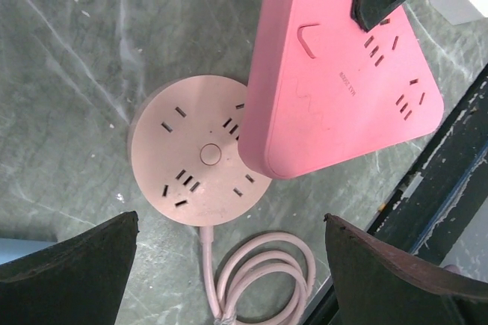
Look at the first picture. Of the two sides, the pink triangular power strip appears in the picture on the right.
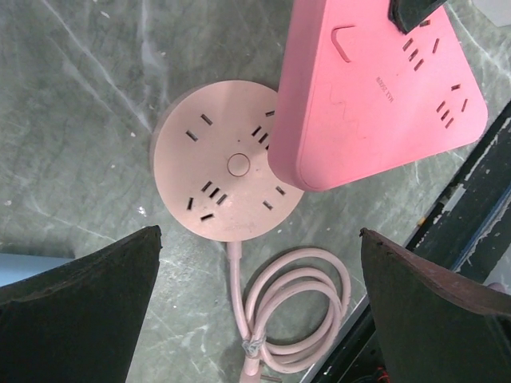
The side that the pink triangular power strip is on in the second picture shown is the right.
